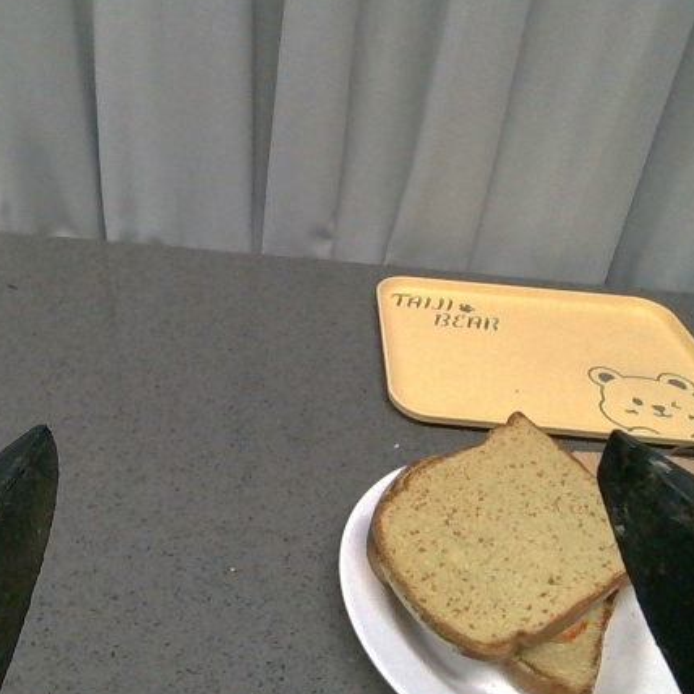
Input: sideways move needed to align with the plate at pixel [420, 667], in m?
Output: 0.070 m to the right to line up with the plate at pixel [420, 667].
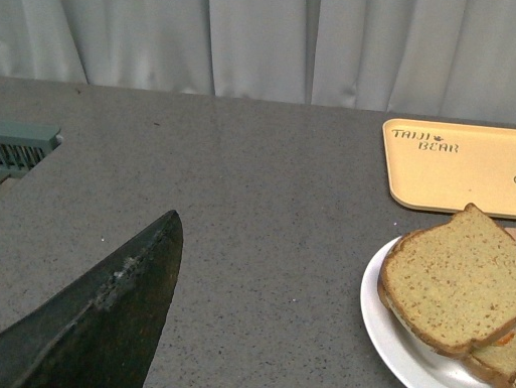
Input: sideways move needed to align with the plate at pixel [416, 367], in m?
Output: 0.077 m to the right to line up with the plate at pixel [416, 367].
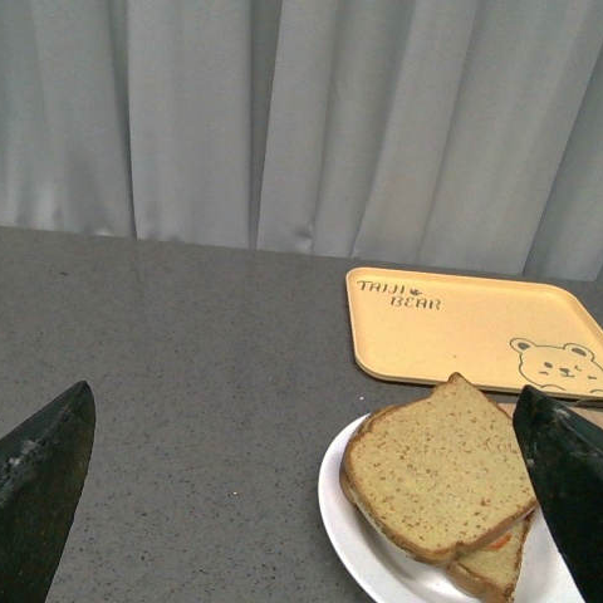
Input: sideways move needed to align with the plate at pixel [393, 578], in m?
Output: 0.081 m to the right to line up with the plate at pixel [393, 578].
